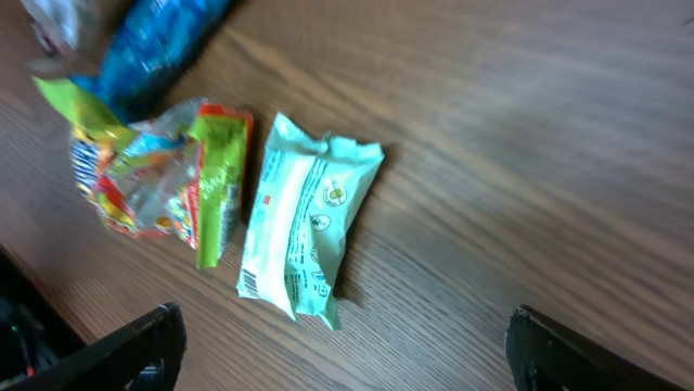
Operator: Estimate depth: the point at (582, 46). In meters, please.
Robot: 0.161 m
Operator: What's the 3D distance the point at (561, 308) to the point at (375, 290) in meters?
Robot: 0.101 m
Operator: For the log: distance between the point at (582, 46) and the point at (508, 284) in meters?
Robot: 0.121 m
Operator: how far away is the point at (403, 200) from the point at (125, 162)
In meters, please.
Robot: 0.172 m
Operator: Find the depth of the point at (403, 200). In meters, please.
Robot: 0.207 m
